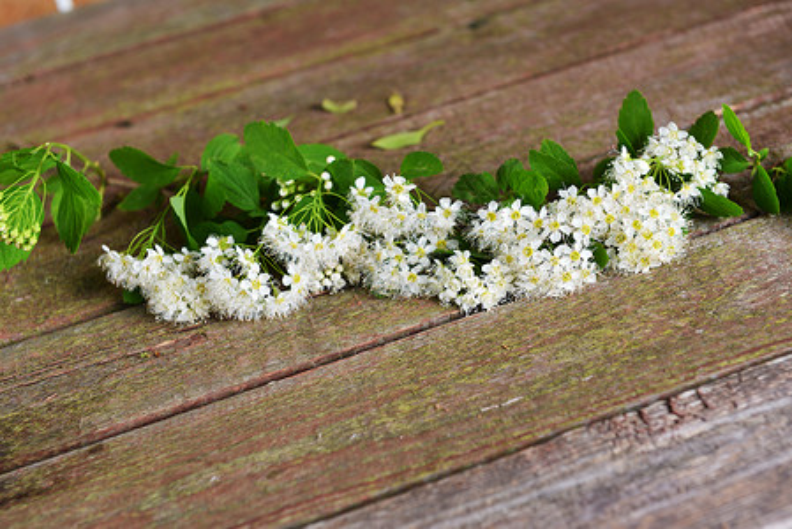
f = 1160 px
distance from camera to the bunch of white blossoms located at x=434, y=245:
19.2 in
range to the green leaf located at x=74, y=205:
19.7 in
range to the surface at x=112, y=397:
18.9 in
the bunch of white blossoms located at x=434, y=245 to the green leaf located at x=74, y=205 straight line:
6.1 in
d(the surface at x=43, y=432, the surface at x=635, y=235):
10.1 in
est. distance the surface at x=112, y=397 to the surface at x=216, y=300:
2.3 in
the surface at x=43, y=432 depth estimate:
18.5 in
